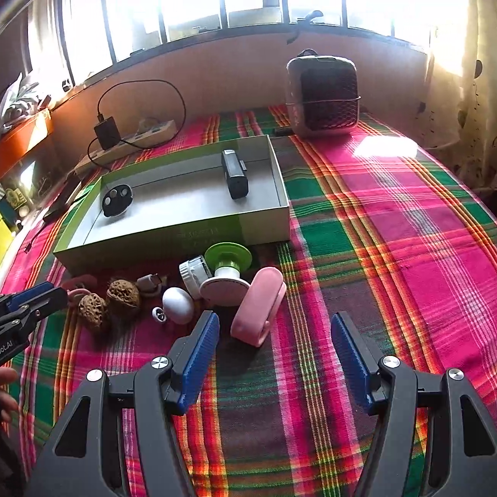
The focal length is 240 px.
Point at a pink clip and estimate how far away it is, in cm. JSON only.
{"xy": [259, 308], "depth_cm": 13.2}
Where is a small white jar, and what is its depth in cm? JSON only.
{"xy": [195, 272], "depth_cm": 14.8}
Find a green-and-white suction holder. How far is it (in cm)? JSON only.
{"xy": [227, 264], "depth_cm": 15.2}
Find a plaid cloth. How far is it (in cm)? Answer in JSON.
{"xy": [408, 237], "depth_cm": 18.5}
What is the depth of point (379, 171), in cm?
25.7
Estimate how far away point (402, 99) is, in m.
0.47
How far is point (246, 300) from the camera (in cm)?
13.4
